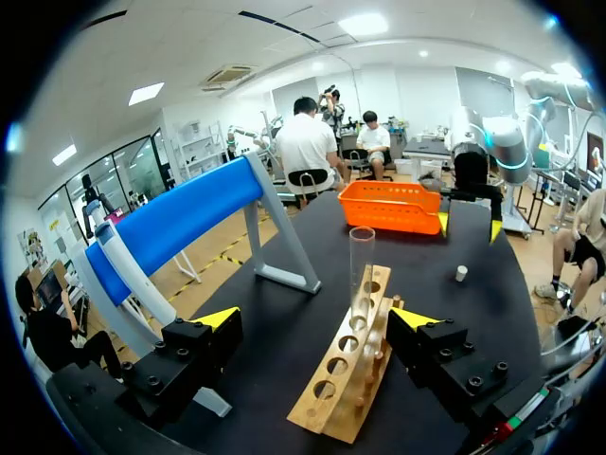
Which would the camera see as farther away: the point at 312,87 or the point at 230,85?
point at 312,87
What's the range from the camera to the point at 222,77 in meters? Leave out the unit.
2.71
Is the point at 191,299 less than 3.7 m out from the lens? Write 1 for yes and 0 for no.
1
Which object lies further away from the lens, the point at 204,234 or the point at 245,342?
point at 204,234
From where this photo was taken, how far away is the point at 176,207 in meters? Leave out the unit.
0.19
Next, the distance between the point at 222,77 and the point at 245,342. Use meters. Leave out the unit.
4.42
